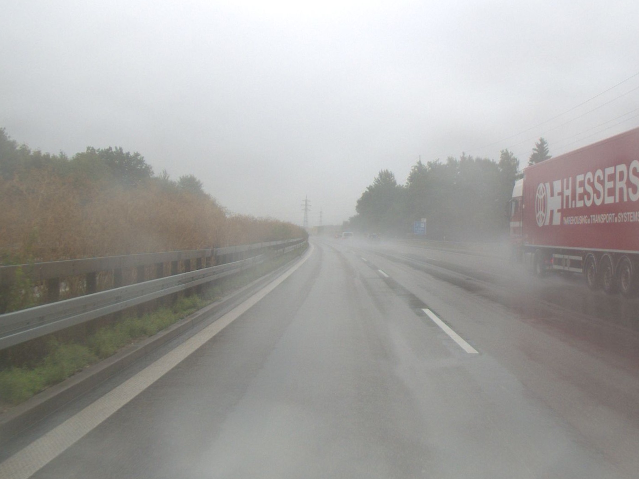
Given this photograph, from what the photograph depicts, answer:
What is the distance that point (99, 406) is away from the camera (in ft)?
22.4

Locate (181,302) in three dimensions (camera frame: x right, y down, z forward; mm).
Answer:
(-2628, 1148, 14336)

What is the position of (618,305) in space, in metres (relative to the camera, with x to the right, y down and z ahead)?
(6.03, 1.27, 14.68)

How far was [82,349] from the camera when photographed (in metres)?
8.30

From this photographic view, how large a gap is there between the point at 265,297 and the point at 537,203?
12552 mm

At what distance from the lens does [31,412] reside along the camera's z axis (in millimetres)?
6181

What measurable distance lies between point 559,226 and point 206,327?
606 inches

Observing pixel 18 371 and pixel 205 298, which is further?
pixel 205 298

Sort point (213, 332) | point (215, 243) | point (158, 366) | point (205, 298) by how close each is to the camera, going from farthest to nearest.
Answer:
point (215, 243) > point (205, 298) > point (213, 332) > point (158, 366)

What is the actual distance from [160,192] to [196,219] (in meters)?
2.71

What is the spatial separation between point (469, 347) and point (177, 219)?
9941mm

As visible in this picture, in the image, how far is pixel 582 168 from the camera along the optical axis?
21.6 meters

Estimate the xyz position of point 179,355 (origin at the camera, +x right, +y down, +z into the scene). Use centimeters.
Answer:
(-176, 139, 953)

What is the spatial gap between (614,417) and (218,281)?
1545cm

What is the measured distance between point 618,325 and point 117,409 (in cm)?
1130

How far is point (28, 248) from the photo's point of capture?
873 cm

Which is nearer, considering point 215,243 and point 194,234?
point 194,234

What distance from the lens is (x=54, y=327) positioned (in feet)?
26.9

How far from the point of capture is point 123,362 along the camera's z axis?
28.1 feet

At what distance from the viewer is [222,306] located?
15319 millimetres

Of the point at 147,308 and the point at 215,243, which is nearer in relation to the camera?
the point at 147,308

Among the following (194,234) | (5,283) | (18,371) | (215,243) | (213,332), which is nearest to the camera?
(18,371)

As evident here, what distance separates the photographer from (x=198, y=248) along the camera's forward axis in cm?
2098
